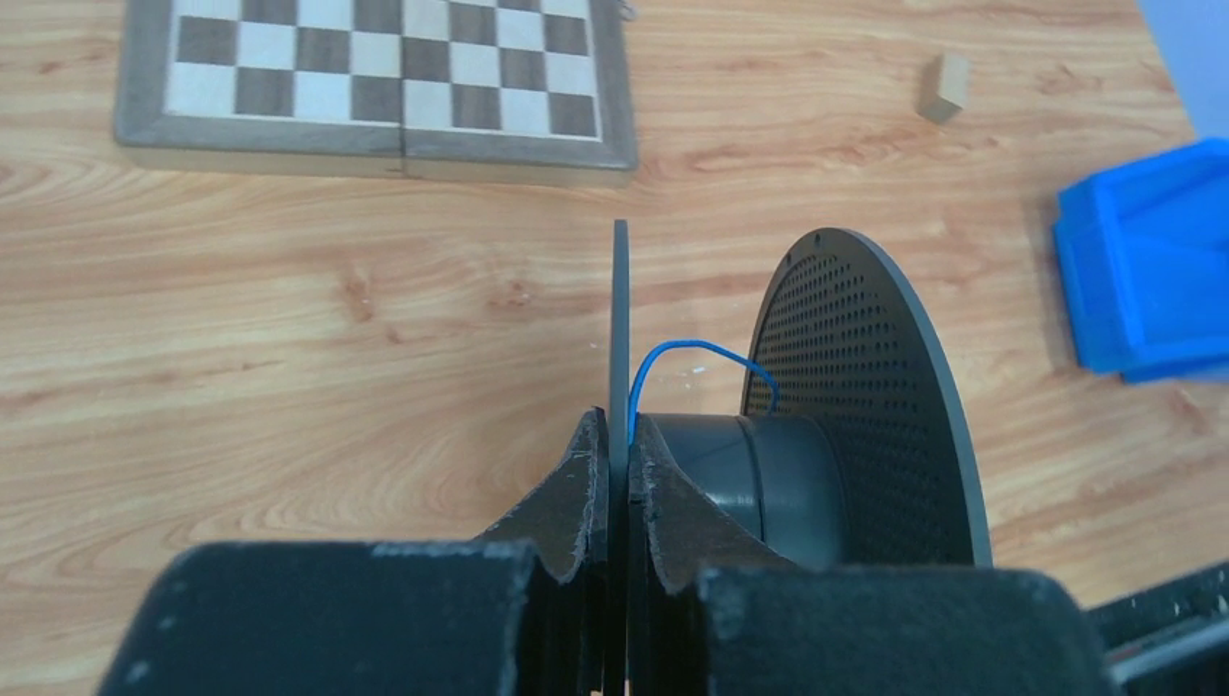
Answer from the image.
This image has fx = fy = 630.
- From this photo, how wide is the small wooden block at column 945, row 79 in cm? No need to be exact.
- 4 centimetres
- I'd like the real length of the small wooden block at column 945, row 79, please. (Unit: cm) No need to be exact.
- 6 centimetres
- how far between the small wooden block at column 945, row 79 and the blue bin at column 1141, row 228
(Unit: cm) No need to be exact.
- 22 centimetres
